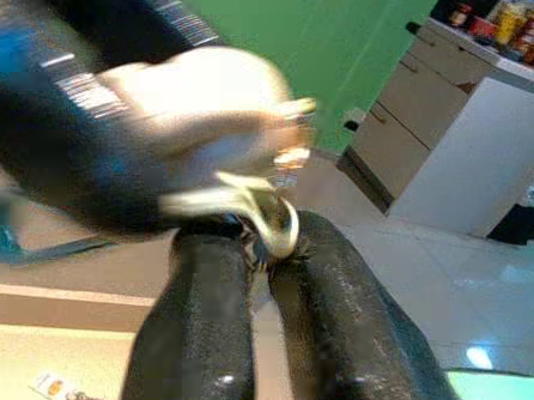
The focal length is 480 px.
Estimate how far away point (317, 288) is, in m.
0.07
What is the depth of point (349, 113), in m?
0.87
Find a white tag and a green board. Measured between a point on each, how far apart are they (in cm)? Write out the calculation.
White tag: at (50, 385), depth ≈ 90.8 cm
Green board: at (328, 18), depth ≈ 76.8 cm
Gap across the image ≈ 81.1 cm
Depth gap = 90.8 - 76.8 = 14.0 cm
Total distance = √(gap across the image² + depth gap²) = √(81.1² + 14.0²) = 82.3 cm
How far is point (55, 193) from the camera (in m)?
0.07
